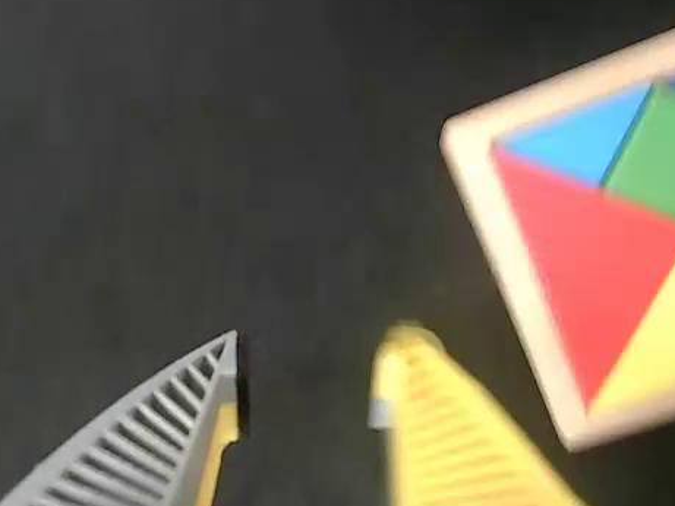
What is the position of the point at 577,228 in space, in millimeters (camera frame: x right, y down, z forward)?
(77, -8, 223)

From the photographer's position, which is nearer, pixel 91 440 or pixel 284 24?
pixel 91 440

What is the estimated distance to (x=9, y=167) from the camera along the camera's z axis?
0.749 feet

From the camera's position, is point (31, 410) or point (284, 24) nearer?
point (284, 24)

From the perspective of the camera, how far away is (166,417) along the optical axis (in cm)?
10.1

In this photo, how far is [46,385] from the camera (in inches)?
9.61

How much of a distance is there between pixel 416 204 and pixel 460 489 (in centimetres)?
14.5

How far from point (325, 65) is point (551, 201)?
85 millimetres

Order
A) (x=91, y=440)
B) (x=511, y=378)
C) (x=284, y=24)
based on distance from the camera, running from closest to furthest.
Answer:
(x=91, y=440) < (x=284, y=24) < (x=511, y=378)

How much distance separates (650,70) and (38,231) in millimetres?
210

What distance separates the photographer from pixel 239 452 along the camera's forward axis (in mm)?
250

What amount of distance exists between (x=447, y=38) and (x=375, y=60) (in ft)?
0.076

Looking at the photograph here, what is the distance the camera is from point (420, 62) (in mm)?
216

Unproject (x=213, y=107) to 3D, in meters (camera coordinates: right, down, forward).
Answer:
(-0.041, -0.049, 0.219)

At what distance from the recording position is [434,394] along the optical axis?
112mm

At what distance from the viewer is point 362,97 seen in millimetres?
218

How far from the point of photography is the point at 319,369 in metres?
0.242

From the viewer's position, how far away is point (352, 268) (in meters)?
0.233

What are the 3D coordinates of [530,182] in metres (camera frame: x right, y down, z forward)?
(0.061, -0.023, 0.220)

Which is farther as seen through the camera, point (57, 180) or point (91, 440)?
point (57, 180)

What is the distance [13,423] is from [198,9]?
0.169 meters

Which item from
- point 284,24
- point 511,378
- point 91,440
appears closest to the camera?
point 91,440

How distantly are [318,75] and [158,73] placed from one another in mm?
53
